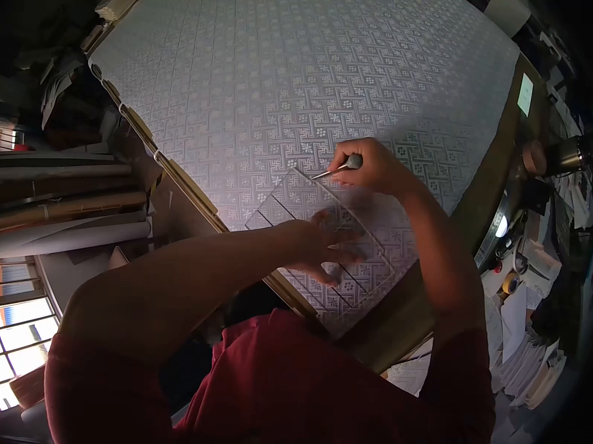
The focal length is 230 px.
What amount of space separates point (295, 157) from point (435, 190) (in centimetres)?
27.9

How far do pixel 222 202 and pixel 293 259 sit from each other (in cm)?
20.9

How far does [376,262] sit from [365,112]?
0.942ft

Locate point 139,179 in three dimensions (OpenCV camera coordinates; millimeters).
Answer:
(-1260, -344, 1496)

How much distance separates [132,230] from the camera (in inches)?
52.31

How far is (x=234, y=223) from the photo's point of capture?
16.81 inches

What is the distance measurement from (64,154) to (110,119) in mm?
675

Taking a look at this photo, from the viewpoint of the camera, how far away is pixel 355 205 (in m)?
0.399

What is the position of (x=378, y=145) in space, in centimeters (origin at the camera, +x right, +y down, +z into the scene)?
(12.0, -10.9, 30.1)

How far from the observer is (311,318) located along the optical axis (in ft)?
1.355

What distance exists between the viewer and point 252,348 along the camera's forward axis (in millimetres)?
326

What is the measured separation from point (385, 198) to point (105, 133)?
2440 millimetres

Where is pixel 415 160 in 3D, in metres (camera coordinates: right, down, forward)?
(0.233, -0.116, 0.384)

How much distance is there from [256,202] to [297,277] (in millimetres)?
158

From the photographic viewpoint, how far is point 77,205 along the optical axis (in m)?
0.894

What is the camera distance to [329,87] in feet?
1.324

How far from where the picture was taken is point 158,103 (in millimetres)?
455

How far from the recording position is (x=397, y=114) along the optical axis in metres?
0.387
